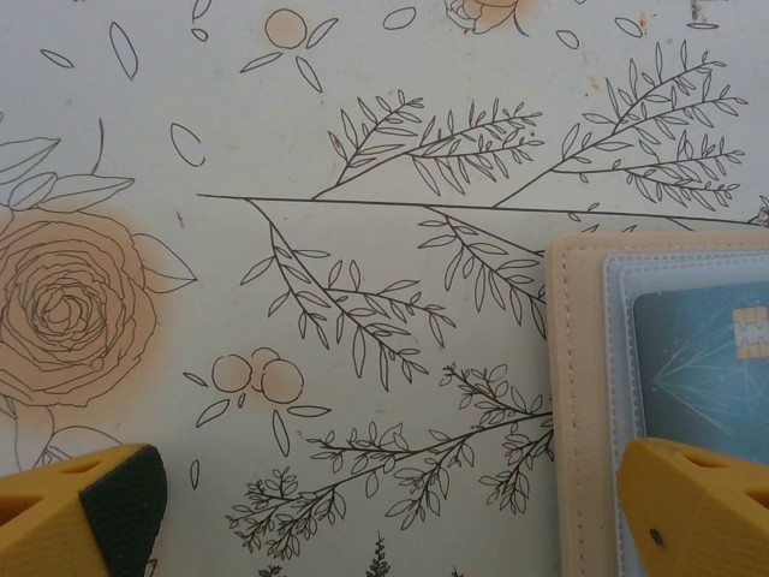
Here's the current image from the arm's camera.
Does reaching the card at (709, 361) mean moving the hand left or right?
Right.
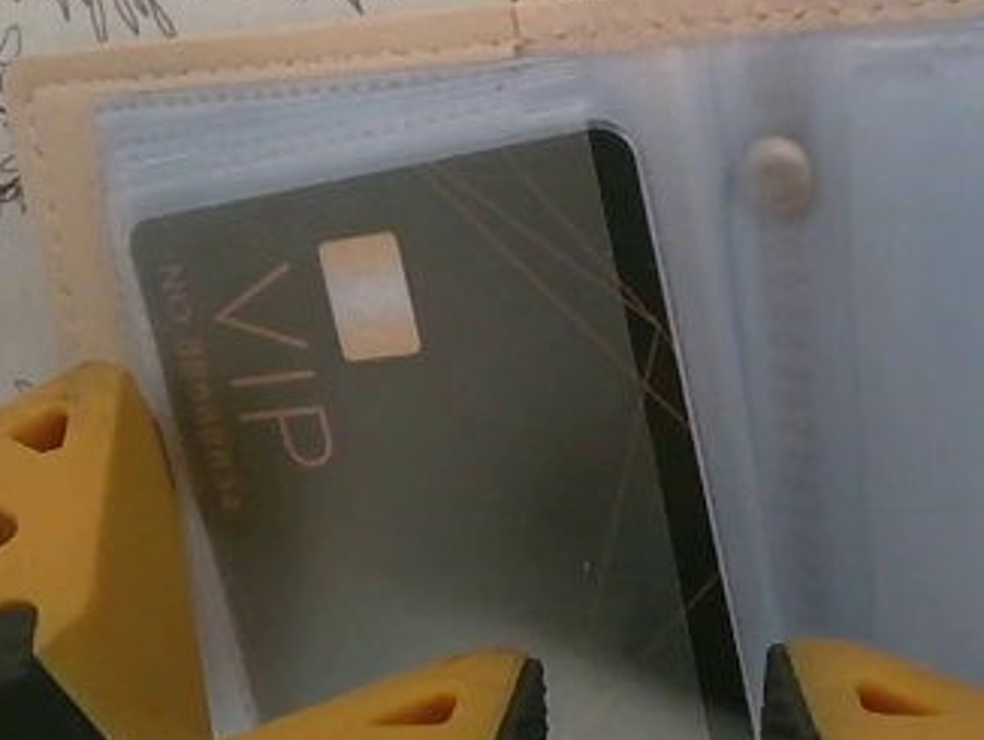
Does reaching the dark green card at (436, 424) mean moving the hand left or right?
Left.
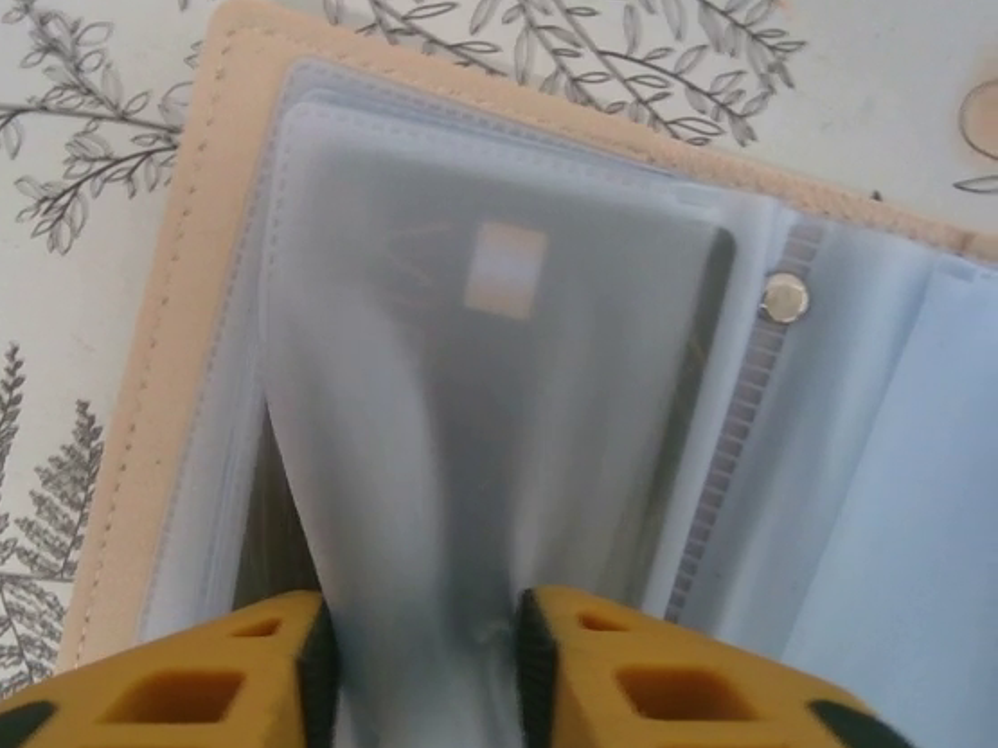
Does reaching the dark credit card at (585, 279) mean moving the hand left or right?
Right.
